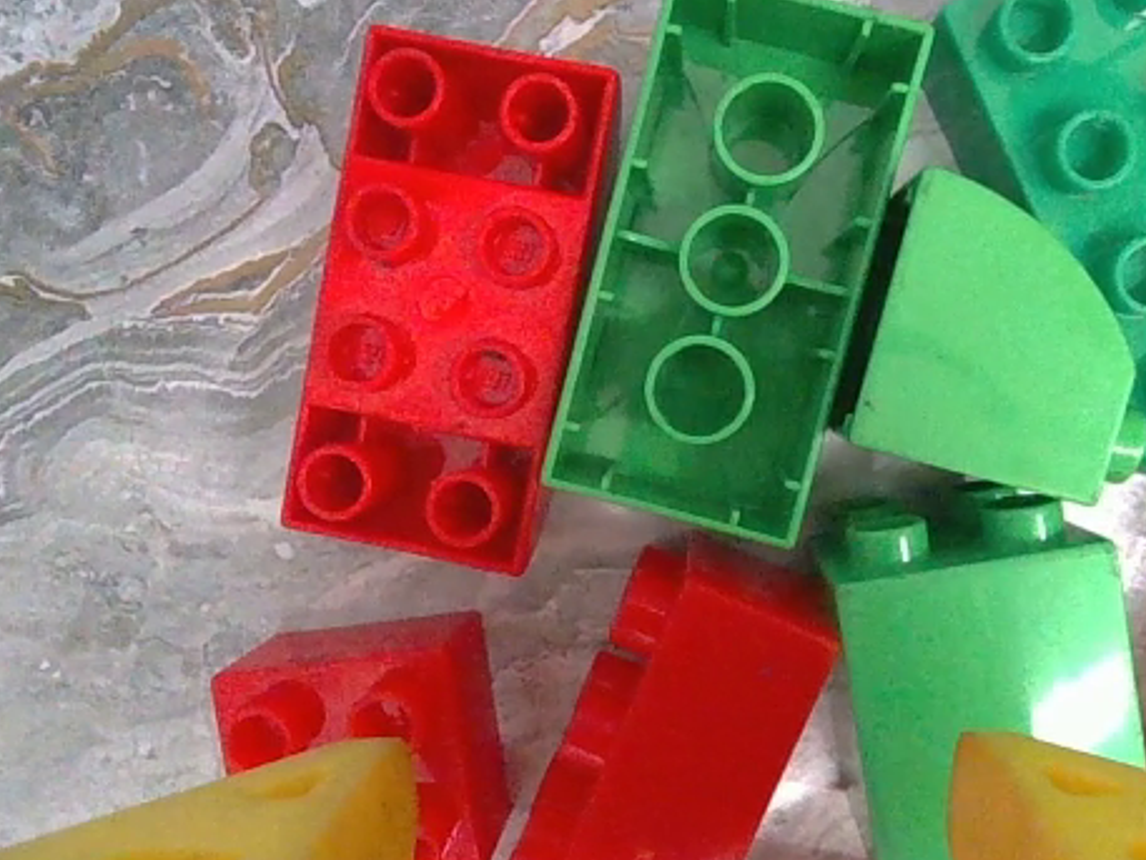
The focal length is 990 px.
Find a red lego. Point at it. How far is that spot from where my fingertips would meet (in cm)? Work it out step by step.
Where the fingertips would meet: at (678, 793), depth ≈ 9.3 cm
Red lego: at (665, 770), depth ≈ 11.2 cm
Ahead = object depth − fingertip depth = 11.2 − 9.3 = 1.9 cm
Right of the fingertips ≈ -0.1 cm
Down from the fingertips ≈ 0.5 cm
Total distance = √(ahead² + right² + down²) = √(1.9² + (-0.1)² + 0.5²) = 2.0 cm
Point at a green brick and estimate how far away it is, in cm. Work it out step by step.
Location: (984, 610)
Edges: (854, 711), (1129, 658)
Size in pixels = √((1129 − 854)² + (711 − 658)²) = 280 px
True size ≈ 3.1 cm
Depth = focal length × true size ÷ size in pixels = 990 × 3.1 ÷ 280 = 11.0 cm
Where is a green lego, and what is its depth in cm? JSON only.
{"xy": [778, 96], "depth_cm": 11.8}
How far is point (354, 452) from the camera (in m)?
0.12
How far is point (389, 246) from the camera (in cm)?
11.8
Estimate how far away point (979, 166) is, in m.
0.13
